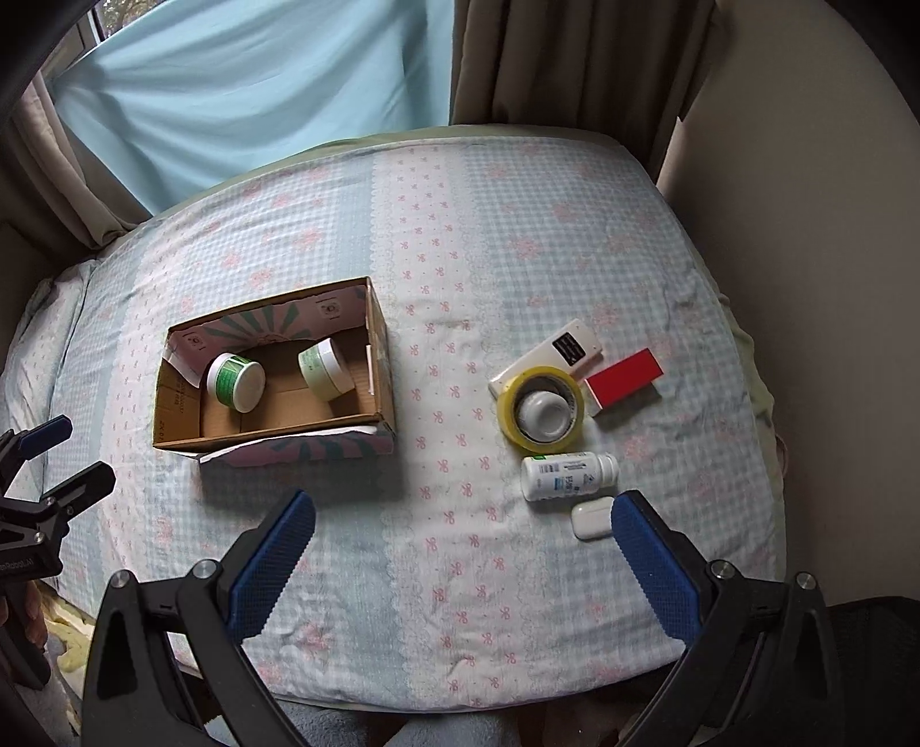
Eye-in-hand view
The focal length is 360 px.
Question: If the gripper is at the image centre, which way, right or left, must it move in the image to reach the red box at (623, 381)? Format: JSON
Answer: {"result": "right"}

Question: Which side edge, left or right, could the red box at (623, 381) reach only after the longer sideways trip? Format: JSON
Answer: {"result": "left"}

Question: If the image were spun half a turn in its own plane, would the pale green jar lie to the left or right of the white bottle at (568, 475)? Format: JSON
Answer: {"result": "right"}

